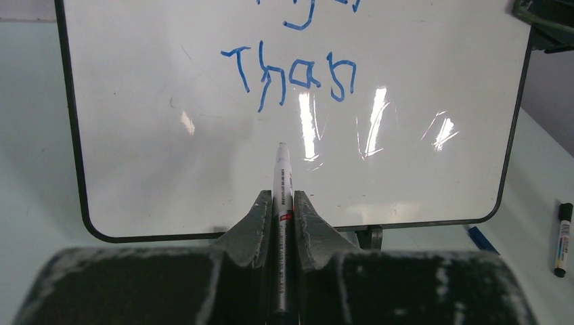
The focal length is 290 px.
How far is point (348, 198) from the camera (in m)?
0.30
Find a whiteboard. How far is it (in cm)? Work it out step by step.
Location: (395, 133)
Opposite edges: (72, 120), (512, 120)
Span in pixels = 512 − 72 = 440 px
Actual span ≈ 43.0 cm
Depth = focal length × actual span ÷ span in pixels = 290 × 43.0 ÷ 440 = 28.3 cm
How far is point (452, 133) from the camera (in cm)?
30.6
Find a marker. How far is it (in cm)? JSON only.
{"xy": [283, 294], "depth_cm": 8.5}
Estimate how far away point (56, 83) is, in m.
0.35
